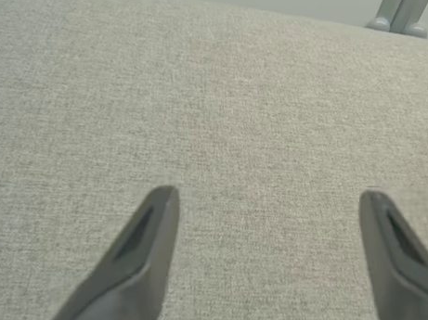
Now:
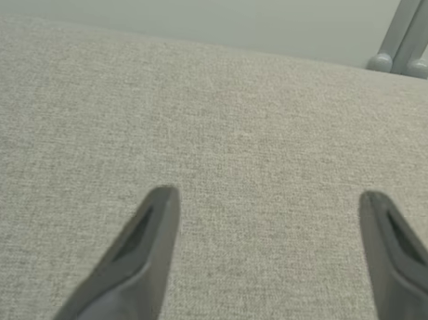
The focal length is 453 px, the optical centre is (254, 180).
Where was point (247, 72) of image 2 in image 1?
[247, 26]
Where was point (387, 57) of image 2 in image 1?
[385, 21]
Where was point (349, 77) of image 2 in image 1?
[346, 31]
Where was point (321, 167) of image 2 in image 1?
[318, 110]
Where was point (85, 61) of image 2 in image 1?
[92, 15]
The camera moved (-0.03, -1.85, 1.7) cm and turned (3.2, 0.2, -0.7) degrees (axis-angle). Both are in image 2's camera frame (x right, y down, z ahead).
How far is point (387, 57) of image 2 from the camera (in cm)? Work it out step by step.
Match in image 1: (385, 21)
Lens distortion: small
Corrected for the turn = (385, 21) rotated by (-3.2, -0.2, 0.7) degrees = (383, 51)
Shift in y = 51 − 57 = -6 px, too small to triangulate
Estimated depth ≈ 66.7 cm
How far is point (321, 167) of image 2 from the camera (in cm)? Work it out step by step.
Match in image 1: (318, 110)
Lens distortion: small
Corrected for the turn = (318, 110) rotated by (-3.2, -0.2, 0.7) degrees = (317, 137)
Shift in y = 137 − 167 = -30 px
Pixels from centre = 137 − 180 = -43 px
Depth = (focal length × move down − pixels from centre × move ahead) ÷ shift = (453 × (-1.85) − (-43) × 1.7) ÷ (-30) = (-838.05 − (-73.1)) ÷ (-30) = -764.95 ÷ (-30) = 25.5 cm
